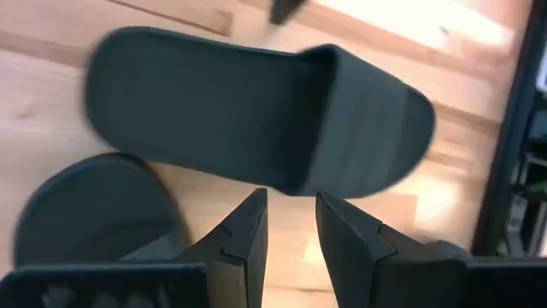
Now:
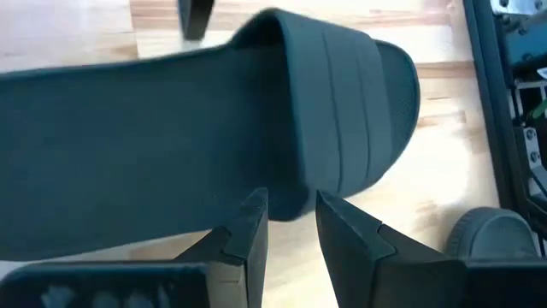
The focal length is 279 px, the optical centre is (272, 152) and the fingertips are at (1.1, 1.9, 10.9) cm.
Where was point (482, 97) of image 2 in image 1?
[495, 156]
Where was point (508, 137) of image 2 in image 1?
[501, 198]
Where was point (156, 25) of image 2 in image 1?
[253, 3]
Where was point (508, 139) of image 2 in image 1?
[500, 200]
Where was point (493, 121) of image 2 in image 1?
[495, 180]
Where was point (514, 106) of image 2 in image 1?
[518, 175]
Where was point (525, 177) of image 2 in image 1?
[499, 235]
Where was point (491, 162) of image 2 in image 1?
[478, 213]
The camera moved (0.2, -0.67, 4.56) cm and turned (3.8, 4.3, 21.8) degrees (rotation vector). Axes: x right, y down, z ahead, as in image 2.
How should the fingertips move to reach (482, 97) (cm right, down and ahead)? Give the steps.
Same point in image 1: (495, 156)
Lens distortion: small
With the camera's turn undone = (495, 156) rotated by (-3.8, -4.3, -21.8) degrees = (452, 99)
Disparity in x = 452 - 482 = -30 px
Pixels from centre = 452 - 272 = 180 px
Depth = (focal length * move right - pixels from centre * move ahead) / disparity = (279 * 0.2 - 180 * 4.56) / (-30) = (55.8 - 820.8) / (-30) = -765 / (-30) = 25.5 cm
Right of the camera ~ 19.5 cm
Down from the camera ~ -5.1 cm
From the fingertips = (right, down, depth) - fingertips = (19.5, -5.1, 25.5) - (1.1, 1.9, 10.9) = (18.4, -7.0, 14.6) cm
Would the fingertips close on that exact spot? no
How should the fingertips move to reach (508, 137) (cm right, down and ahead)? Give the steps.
Same point in image 1: (501, 198)
Lens distortion: small
With the camera's turn undone = (501, 198) rotated by (-3.8, -4.3, -21.8) degrees = (473, 133)
Disparity in x = 473 - 508 = -35 px
Pixels from centre = 473 - 272 = 201 px
Depth = (focal length * move right - pixels from centre * move ahead) / disparity = (279 * 0.2 - 201 * 4.56) / (-35) = (55.8 - 916.56) / (-35) = -860.76 / (-35) = 24.6 cm
Right of the camera ~ 21.2 cm
Down from the camera ~ -1.3 cm
From the fingertips = (right, down, depth) - fingertips = (21.2, -1.3, 24.6) - (1.1, 1.9, 10.9) = (20.1, -3.2, 13.7) cm
Would the fingertips close on that exact spot? no
